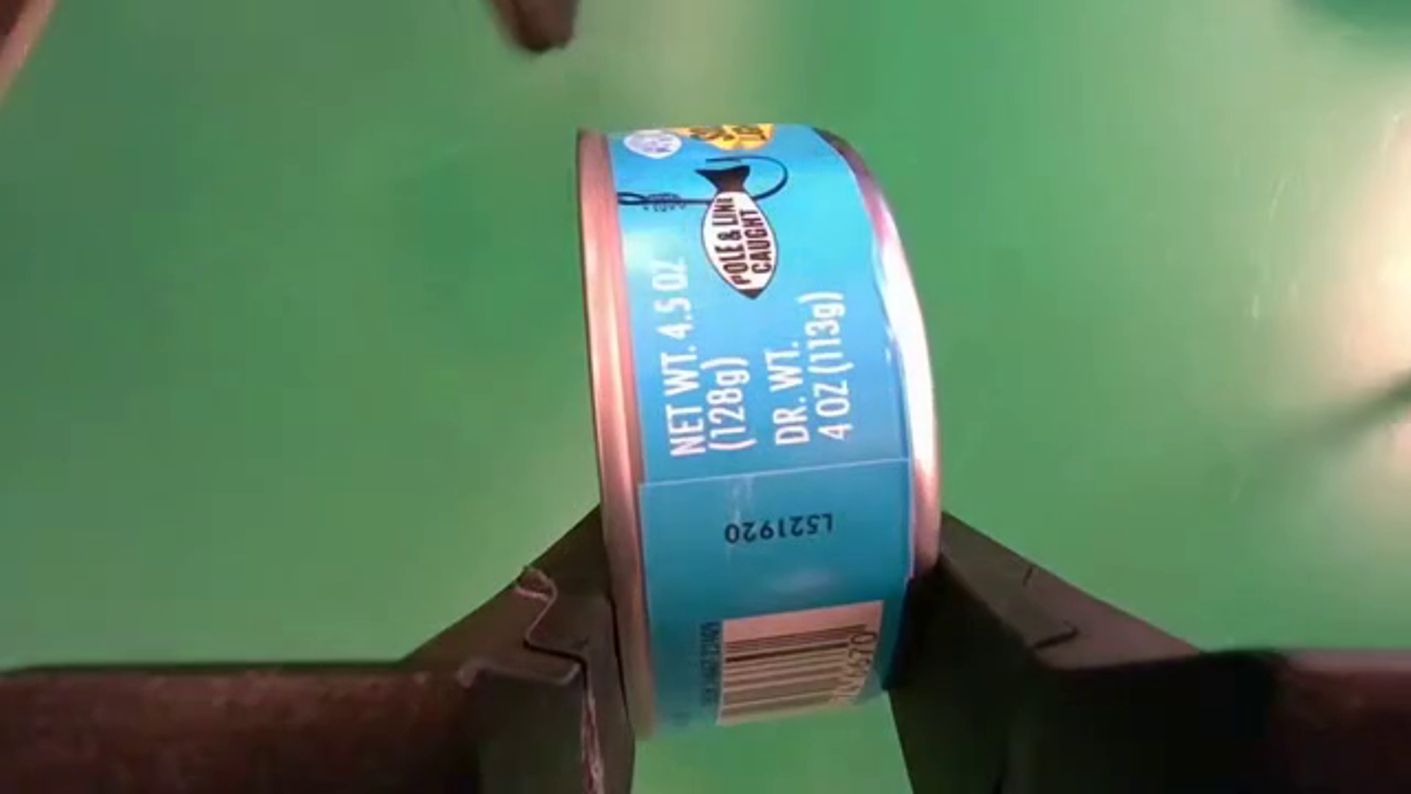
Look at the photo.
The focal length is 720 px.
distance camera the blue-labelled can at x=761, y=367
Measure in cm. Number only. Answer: 6.9
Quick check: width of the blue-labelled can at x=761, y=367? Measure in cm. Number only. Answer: 3.3
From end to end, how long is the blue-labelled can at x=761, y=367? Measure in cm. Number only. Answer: 6.9
